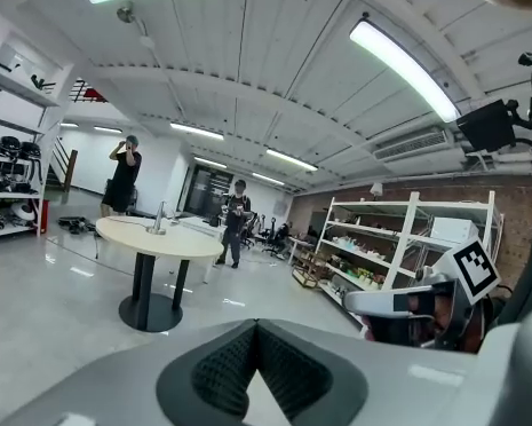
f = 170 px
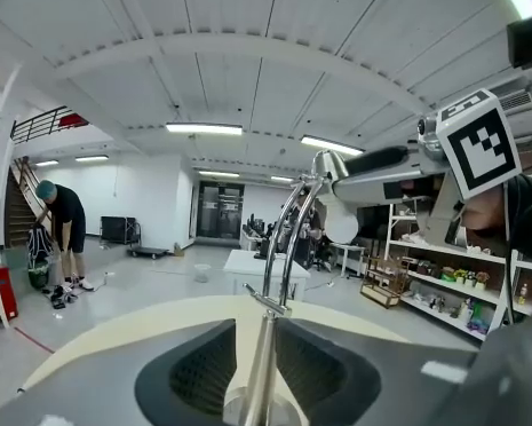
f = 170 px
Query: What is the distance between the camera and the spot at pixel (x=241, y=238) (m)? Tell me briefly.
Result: Maybe 5.02 m.
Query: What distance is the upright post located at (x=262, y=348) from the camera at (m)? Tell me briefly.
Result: Close to 0.15 m.
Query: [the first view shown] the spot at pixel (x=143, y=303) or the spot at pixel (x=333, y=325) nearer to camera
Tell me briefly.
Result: Closer: the spot at pixel (x=143, y=303)
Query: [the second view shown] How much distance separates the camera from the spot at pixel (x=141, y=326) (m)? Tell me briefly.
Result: Close to 0.37 m.
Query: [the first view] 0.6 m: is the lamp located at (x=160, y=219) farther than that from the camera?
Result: Yep.
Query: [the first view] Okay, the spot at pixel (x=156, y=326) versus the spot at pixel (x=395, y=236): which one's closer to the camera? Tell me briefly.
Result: The spot at pixel (x=156, y=326) is nearer the lens.
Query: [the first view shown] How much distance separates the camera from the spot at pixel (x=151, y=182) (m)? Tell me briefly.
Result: Depth: 5.00 m.
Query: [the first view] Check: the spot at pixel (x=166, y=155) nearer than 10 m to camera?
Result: Yep.
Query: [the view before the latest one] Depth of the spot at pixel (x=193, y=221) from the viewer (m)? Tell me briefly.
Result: 2.36 m.
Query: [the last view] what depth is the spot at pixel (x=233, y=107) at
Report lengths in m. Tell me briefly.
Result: The spot at pixel (x=233, y=107) sits about 2.64 m away.
